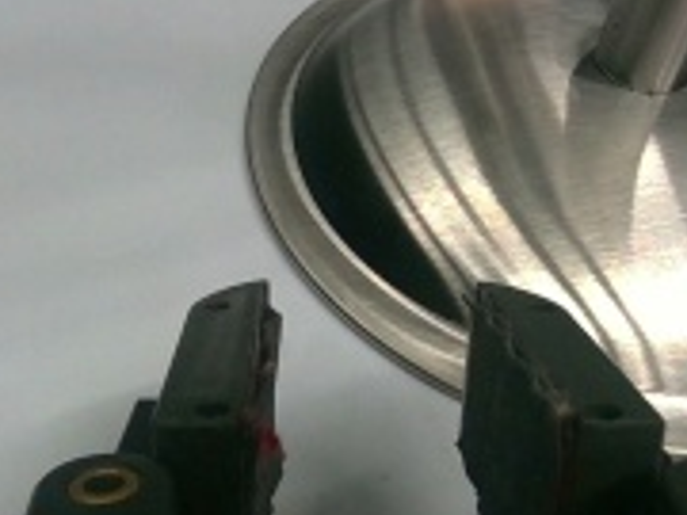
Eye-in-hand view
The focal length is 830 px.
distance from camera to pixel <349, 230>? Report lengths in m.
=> Maybe 0.144 meters.
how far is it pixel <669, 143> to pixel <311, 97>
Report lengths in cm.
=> Estimated: 7.0 centimeters.
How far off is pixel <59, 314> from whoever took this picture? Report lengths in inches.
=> It's about 5.2 inches away.
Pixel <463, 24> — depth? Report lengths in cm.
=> Looks like 18.6 centimeters.
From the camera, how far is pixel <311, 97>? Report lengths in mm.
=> About 167 millimeters from the camera.
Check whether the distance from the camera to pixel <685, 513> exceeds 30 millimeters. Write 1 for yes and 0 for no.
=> 1
